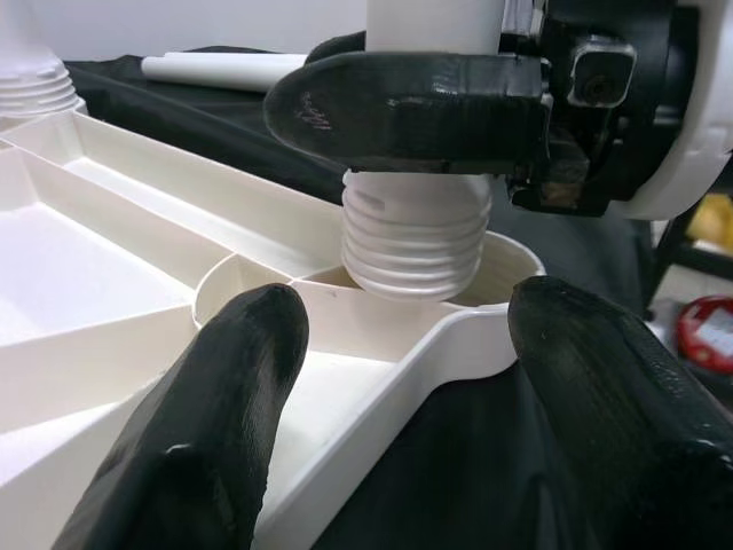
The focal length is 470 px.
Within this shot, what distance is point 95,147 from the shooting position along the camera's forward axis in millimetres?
308

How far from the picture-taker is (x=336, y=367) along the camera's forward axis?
0.568 feet

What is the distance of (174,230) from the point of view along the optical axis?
19.8 cm

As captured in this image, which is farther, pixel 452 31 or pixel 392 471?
pixel 392 471

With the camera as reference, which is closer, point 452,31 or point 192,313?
point 452,31

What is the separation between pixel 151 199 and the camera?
0.916 feet

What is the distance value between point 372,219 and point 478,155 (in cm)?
4.5

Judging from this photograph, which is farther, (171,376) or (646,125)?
(646,125)

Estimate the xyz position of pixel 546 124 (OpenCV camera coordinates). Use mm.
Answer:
(34, -29, 91)

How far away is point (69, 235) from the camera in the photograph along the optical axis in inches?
9.81

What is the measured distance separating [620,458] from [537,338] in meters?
0.027

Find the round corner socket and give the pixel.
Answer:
(498, 275)

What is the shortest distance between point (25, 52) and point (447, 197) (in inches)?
11.69

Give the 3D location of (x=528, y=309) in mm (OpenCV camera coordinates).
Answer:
(30, 7, 89)

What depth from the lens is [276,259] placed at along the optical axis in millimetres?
226

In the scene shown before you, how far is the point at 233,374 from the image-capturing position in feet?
0.212

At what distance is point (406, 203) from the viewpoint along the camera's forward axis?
0.405ft
